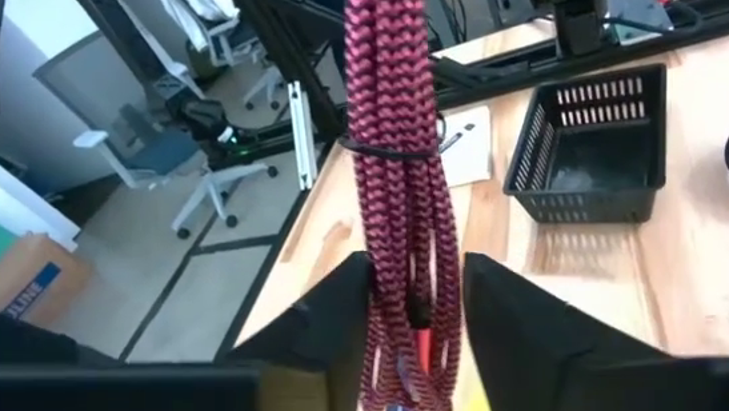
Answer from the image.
What's the depth of the spot at [583, 62] in this frame? [m] A rough figure will do.

0.5

What's the depth of the spot at [43, 3] in this frame? [m] A rough figure will do.

2.6

What's the depth of the spot at [309, 183] in this frame? [m] A rough figure will do.

0.6

What's the depth of the spot at [75, 286] in this frame? [m] A rough figure will do.

2.7

What's the depth of the spot at [188, 19] in this frame? [m] A rough figure will do.

3.2

